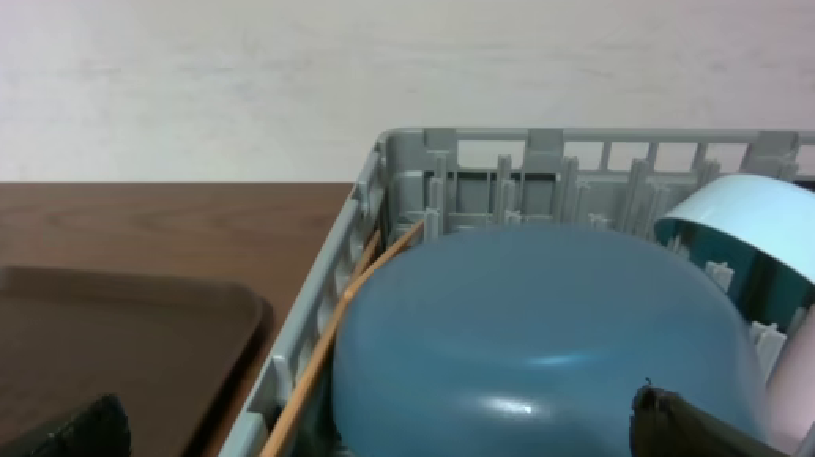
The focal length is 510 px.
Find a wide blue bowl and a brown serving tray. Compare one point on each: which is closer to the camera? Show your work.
Wide blue bowl: at (511, 328), depth: about 20.9 cm
Brown serving tray: at (24, 339), depth: about 39.1 cm
Compare the depths: 20.9 < 39.1
Closer: wide blue bowl
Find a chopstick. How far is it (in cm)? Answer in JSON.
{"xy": [287, 421], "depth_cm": 20.3}
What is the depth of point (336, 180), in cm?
61.9
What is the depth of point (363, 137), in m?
0.588
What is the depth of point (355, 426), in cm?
21.4
